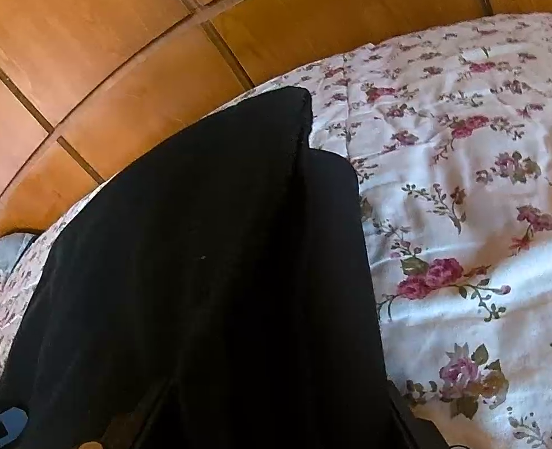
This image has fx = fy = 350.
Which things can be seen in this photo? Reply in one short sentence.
There is a dark piece of fabric, a flower-patterned cloth and an orange-brown tiled surface.
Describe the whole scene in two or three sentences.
A large black fabric item fills the front of the view, lying on white cloth printed with pink flowers and green leaves. Behind it is an orange-brown surface divided by dark lines, like tiles or panels. A bit of something blue shows at the lower left edge.
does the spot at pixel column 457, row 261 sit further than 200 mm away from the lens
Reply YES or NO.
NO.
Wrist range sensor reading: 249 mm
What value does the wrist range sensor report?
249 mm
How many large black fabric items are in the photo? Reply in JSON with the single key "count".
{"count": 1}
